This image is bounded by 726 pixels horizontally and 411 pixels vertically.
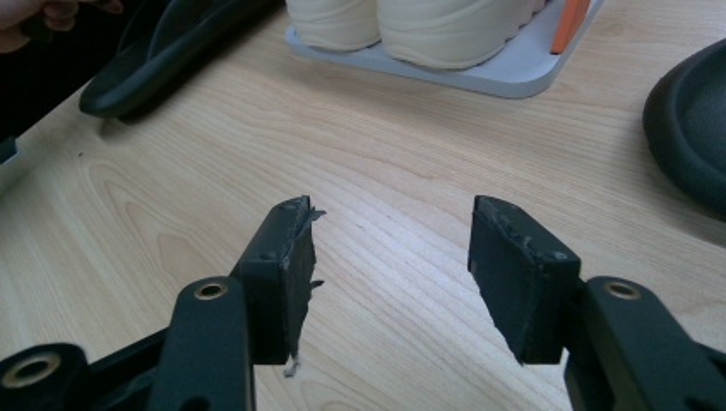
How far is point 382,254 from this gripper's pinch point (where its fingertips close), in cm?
9.1

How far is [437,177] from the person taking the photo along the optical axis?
21.8 centimetres

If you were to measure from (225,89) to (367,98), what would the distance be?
152mm

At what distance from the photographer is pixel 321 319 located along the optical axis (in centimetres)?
19.2

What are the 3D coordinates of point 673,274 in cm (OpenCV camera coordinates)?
(13.0, 2.9, 15.4)

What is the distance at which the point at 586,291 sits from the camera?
69 millimetres

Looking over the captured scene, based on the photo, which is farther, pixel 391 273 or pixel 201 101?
pixel 201 101

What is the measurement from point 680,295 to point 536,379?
6.8 centimetres

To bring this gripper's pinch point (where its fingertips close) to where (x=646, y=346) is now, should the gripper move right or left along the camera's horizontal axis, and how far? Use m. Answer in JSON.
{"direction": "right", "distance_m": 0.033}

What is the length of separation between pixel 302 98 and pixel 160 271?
0.544 ft

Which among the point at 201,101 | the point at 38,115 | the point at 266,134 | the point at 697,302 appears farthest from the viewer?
the point at 38,115

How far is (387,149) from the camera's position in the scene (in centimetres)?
24.2

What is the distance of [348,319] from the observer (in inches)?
7.36

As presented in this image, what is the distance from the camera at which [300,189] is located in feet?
0.811

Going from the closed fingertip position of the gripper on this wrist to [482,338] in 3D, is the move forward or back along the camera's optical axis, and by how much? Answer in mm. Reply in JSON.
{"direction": "forward", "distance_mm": 51}

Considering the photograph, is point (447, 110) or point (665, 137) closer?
point (665, 137)

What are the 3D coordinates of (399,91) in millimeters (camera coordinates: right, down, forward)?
(27, -83, 271)

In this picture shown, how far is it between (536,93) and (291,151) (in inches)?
6.56

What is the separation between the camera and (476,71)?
0.787 ft

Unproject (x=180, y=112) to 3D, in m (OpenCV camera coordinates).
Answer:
(-0.171, -0.088, 0.349)

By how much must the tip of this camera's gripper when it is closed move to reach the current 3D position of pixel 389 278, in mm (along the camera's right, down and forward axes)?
(5, 31, 80)

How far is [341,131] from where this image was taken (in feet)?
0.871

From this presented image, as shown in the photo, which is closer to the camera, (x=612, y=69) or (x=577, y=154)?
(x=577, y=154)

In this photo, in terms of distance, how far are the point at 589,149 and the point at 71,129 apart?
485 millimetres

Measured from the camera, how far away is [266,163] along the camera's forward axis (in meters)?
0.271

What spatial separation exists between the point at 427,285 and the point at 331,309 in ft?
0.167

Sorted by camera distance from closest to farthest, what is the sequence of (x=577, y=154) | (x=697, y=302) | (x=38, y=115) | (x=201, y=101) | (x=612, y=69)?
(x=697, y=302), (x=577, y=154), (x=612, y=69), (x=201, y=101), (x=38, y=115)
